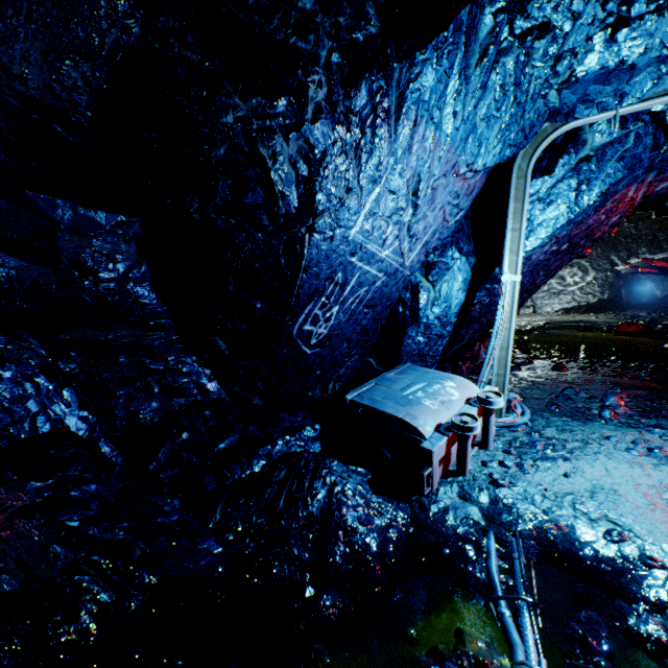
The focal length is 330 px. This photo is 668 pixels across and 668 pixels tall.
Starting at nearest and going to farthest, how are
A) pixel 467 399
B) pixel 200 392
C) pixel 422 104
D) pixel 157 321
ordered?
1. pixel 422 104
2. pixel 157 321
3. pixel 200 392
4. pixel 467 399

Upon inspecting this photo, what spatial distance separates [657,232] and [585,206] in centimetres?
1714

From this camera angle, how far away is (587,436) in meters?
4.00

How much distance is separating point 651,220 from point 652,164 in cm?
1684

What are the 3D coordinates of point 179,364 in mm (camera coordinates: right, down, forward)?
(-1573, 312, 3389)

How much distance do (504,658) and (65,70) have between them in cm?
395

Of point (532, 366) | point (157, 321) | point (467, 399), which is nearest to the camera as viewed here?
point (157, 321)

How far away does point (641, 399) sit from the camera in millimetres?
5145

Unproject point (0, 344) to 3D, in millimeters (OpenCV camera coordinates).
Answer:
(-2360, 78, 2363)

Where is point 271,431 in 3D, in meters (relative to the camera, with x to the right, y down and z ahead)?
(-0.64, 1.01, 3.46)

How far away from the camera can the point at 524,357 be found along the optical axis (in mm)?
8609

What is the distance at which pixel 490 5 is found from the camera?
2572 mm

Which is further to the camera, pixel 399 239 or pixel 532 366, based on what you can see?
pixel 532 366

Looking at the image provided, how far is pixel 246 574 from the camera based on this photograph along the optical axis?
7.59 ft

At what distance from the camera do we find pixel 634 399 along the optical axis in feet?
16.9

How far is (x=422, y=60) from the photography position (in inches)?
97.8

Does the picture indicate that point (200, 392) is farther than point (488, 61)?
Yes

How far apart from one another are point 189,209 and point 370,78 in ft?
5.31

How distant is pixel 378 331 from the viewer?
467 centimetres

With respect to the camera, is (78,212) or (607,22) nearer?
(78,212)

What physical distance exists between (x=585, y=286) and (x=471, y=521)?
18.8 meters

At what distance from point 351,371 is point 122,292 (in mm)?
3051

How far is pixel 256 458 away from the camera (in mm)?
3162
